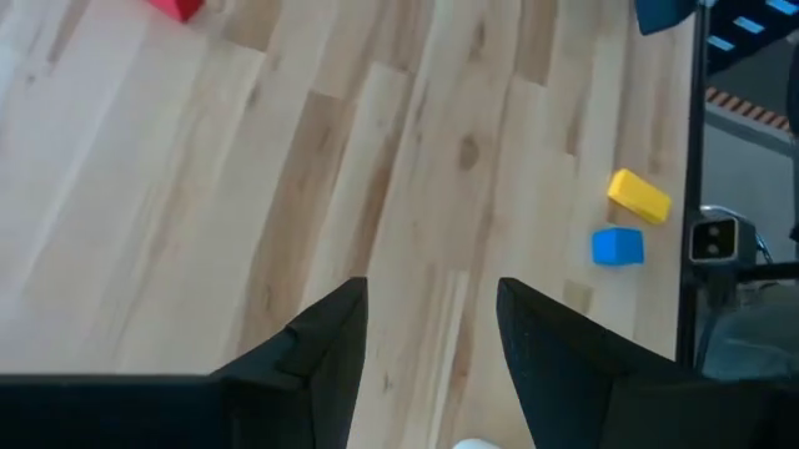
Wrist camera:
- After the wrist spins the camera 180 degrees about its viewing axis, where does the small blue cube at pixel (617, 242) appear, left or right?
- Left
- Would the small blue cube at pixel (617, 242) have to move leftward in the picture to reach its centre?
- Yes
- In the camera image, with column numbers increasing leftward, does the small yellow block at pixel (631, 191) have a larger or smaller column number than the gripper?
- Smaller
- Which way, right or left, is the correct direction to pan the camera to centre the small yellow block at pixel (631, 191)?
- Right
